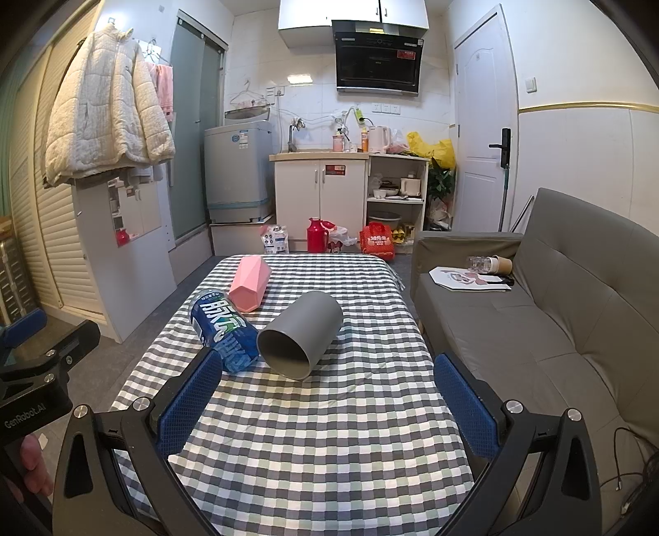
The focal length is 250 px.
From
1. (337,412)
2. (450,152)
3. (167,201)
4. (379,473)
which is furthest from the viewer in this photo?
(450,152)

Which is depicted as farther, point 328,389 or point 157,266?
point 157,266

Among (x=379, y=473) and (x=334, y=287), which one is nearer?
(x=379, y=473)

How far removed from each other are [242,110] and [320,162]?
0.974 m

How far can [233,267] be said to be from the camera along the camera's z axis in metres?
0.558

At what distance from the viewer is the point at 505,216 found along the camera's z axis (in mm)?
1194

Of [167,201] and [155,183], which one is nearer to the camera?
[155,183]

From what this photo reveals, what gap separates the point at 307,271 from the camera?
0.534 metres

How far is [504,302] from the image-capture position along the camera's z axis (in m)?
0.784

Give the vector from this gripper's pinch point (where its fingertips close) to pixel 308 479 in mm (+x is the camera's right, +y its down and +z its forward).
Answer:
(-19, 135, 35)

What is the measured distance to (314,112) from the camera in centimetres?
192.4

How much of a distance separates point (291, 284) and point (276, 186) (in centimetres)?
160.0

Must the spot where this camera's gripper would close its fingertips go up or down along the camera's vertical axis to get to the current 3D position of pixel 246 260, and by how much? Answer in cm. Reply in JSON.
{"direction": "up", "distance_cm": 6.6}

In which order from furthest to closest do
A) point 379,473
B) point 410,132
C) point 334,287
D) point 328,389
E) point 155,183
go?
point 410,132
point 155,183
point 334,287
point 328,389
point 379,473

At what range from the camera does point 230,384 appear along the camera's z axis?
0.263m

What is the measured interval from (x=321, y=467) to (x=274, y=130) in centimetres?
230.2

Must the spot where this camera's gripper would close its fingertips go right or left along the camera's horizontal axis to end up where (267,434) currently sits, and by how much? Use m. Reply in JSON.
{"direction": "left", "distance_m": 0.061}

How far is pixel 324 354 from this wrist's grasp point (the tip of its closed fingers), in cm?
19.4

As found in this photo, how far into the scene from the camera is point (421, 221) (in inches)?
77.46

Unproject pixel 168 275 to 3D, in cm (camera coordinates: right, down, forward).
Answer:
(-103.5, -1.0, 139.9)

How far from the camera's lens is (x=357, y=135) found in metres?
1.997

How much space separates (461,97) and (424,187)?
92.0 centimetres

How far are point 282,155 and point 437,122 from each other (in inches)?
56.14

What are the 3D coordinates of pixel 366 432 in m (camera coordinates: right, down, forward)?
(0.036, 0.150, 0.210)

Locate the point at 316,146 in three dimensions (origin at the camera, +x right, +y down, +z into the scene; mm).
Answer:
(-119, -1156, 2059)

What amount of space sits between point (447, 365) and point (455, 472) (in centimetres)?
16.2

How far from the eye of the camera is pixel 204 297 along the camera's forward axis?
30.5 cm
